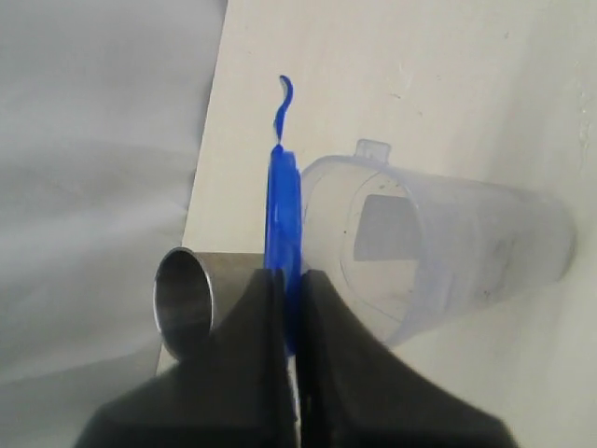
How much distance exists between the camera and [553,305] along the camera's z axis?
0.929 feet

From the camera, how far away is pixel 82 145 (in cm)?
48.4

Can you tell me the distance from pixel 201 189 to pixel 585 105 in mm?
417

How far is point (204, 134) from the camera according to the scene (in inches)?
22.17

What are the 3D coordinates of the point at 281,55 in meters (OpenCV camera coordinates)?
(-0.016, -0.148, 0.463)

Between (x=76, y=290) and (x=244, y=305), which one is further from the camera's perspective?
(x=76, y=290)

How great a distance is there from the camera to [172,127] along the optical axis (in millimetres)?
541

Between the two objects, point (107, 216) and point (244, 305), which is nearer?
point (244, 305)

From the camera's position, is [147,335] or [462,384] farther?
[147,335]

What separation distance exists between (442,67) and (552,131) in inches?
3.57

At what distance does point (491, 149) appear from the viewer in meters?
0.31

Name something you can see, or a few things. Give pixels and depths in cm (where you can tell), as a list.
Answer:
- blue lid [284,219]
- container [448,247]
- steel cup [185,303]: 39.9 cm

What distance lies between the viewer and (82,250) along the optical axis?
1.705 ft

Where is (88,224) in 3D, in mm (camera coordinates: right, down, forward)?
(-232, 24, 514)

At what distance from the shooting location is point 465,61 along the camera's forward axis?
0.32 m

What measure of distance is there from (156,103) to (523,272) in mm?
408

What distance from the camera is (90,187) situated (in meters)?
0.50

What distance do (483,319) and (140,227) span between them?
400 mm
